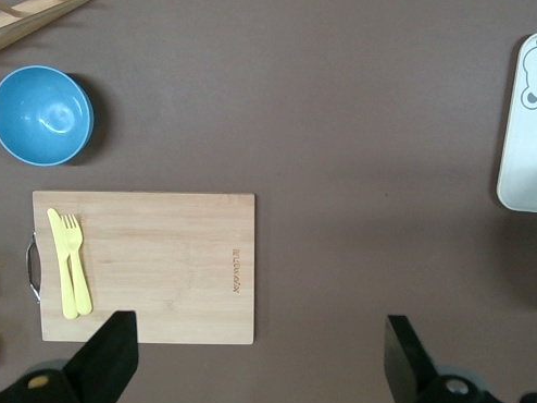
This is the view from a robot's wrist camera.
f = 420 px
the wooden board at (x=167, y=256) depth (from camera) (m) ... 0.64
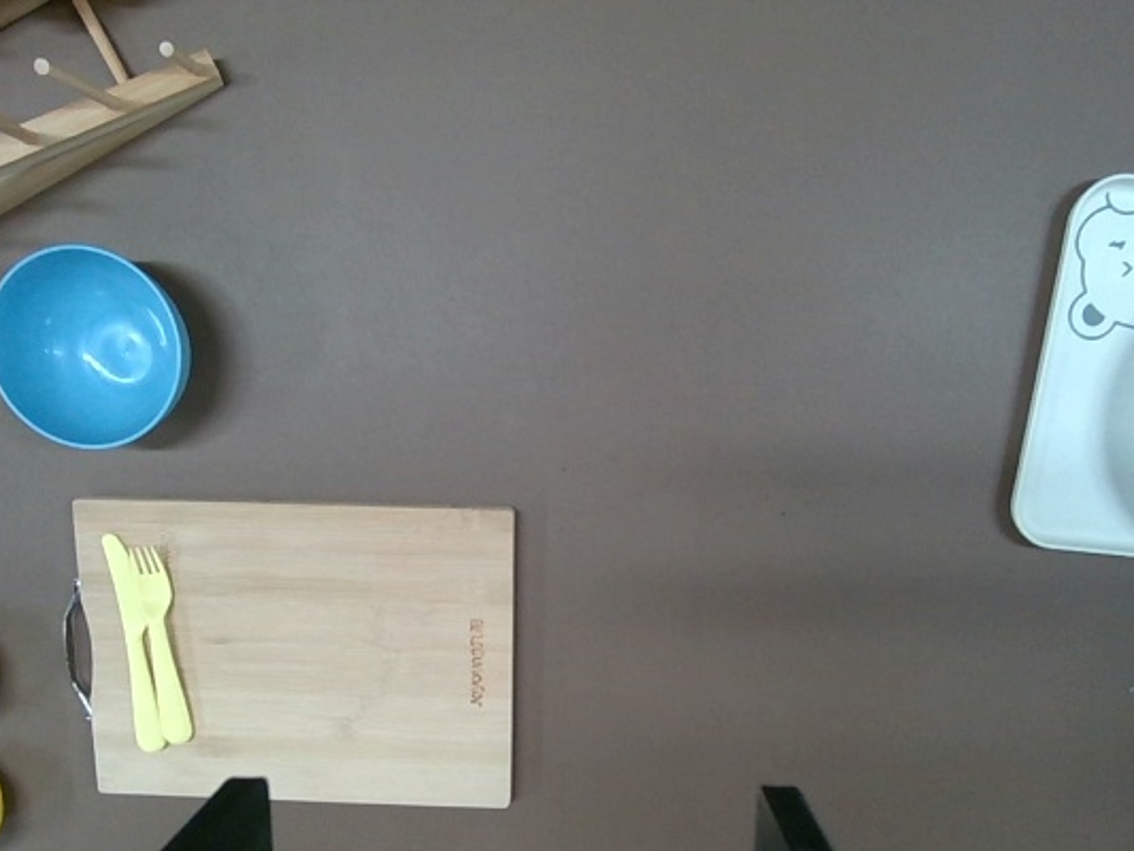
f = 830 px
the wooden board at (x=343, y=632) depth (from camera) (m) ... 0.63
